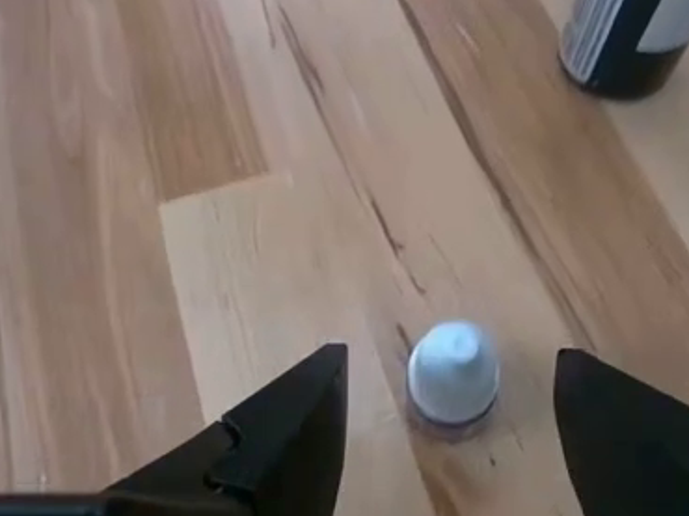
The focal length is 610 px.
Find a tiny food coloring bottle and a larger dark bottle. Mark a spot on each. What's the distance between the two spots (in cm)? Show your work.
Tiny food coloring bottle: pixel (453, 377), depth ≈ 9.8 cm
Larger dark bottle: pixel (648, 0), depth ≈ 14.4 cm
Difference in the image plane ≈ 9.7 cm
Depth difference = 14.4 - 9.8 = 4.6 cm
Distance = sqrt(difference in the image plane^2 + depth difference^2) = sqrt(9.7^2 + 4.6^2) = 10.7 cm
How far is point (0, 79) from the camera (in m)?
0.18
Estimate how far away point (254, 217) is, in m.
0.16
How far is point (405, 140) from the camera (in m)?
0.17
